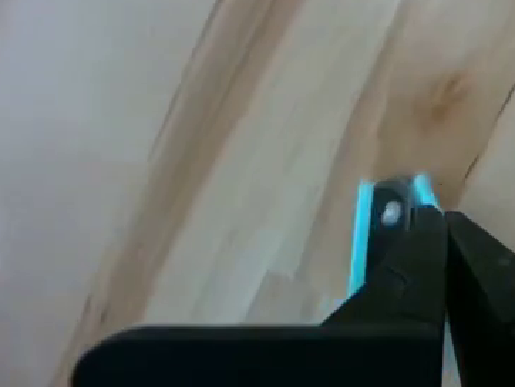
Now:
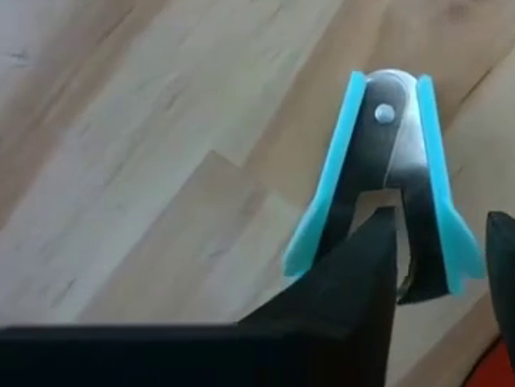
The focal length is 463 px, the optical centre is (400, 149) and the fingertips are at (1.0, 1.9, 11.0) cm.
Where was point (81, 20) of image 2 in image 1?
[154, 197]
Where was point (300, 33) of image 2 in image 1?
[316, 163]
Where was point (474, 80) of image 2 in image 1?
[468, 163]
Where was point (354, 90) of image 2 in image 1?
[367, 200]
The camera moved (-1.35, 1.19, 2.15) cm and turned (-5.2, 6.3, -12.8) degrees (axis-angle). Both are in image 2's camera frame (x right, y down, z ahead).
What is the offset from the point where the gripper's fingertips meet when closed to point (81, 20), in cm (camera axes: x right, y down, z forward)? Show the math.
In image 1: (154, 197)
Lens distortion: small
Corrected for the turn = (154, 197) rotated by (5.2, -6.3, 12.8) degrees = (85, 92)
Disparity in y = 92 - 20 = 72 px
Pixels from centre = 92 - 149 = -57 px
Depth = (focal length * move down - pixels from centre * move ahead) / disparity = (463 * 1.19 - (-57) * 2.15) / 72 = (550.97 - (-122.55)) / 72 = 673.52 / 72 = 9.4 cm
Right of the camera: about -6.6 cm
Down from the camera: about -2.7 cm
From the fingertips = (right, down, depth) - fingertips = (-6.6, -2.7, 9.4) - (1.0, 1.9, 11.0) = (-7.6, -4.6, -1.6) cm
If I closed now, would that point be between the fingertips? no
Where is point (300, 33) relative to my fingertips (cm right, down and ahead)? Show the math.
In image 1: (316, 163)
Lens distortion: small
Corrected for the turn = (316, 163) rotated by (5.2, -6.3, 12.8) degrees = (266, 96)
Disparity in y = 96 - 33 = 63 px
Pixels from centre = 96 - 149 = -53 px
Depth = (focal length * move down - pixels from centre * move ahead) / disparity = (463 * 1.19 - (-53) * 2.15) / 63 = (550.97 - (-113.95)) / 63 = 664.92 / 63 = 10.6 cm
Right of the camera = (x - centre x) * depth / focal length = (300 - 400) * 10.6 / 463 = -2.3 cm
Down from the camera = (y - centre y) * depth / focal length = (33 - 149) * 10.6 / 463 = -2.7 cm
From the fingertips = (right, down, depth) - fingertips = (-2.3, -2.7, 10.6) - (1.0, 1.9, 11.0) = (-3.3, -4.6, -0.4) cm
If I closed now, would that point be between the fingertips? no
